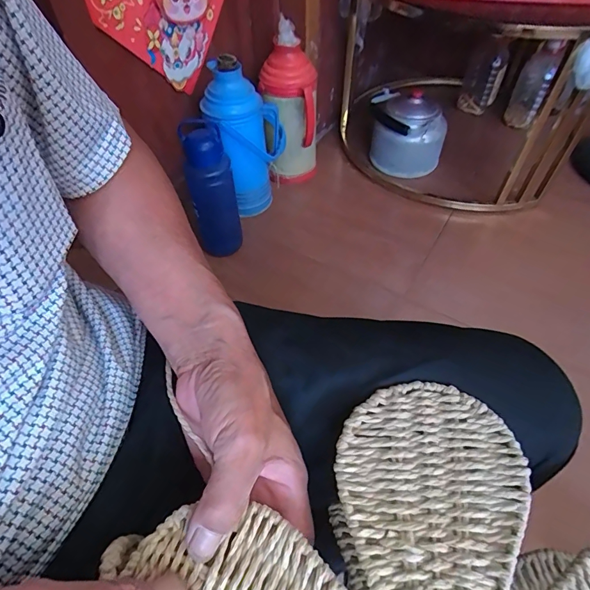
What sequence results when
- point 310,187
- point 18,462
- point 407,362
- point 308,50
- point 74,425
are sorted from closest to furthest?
point 18,462 < point 74,425 < point 407,362 < point 308,50 < point 310,187

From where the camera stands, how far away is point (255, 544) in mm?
238

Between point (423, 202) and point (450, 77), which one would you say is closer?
point (423, 202)

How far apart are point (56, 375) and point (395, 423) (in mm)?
226

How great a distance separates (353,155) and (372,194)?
0.516 feet

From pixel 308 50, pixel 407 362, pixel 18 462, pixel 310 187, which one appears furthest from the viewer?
pixel 310 187

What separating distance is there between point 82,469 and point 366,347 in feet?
0.707

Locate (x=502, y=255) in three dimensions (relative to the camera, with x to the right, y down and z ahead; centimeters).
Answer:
(54.3, -10.3, 106.0)

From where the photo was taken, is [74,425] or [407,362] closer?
[74,425]

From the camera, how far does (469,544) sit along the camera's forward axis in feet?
0.753

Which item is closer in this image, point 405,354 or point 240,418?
point 240,418

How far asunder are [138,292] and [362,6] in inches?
44.63

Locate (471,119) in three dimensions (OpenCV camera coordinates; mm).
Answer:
(648, -646, 1493)

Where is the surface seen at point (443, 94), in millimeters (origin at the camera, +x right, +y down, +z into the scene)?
(585, -788, 1596)

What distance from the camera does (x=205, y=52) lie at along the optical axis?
0.968m

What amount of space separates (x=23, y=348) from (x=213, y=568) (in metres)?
0.173

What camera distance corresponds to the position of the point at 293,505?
0.265 metres

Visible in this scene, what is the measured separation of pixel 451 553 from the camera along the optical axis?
0.228 m

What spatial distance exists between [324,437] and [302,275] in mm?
742

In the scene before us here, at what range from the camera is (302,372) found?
0.307 m

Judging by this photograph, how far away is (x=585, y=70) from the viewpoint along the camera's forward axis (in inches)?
34.96

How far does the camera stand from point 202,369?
0.275m

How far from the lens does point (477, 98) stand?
1.459 m
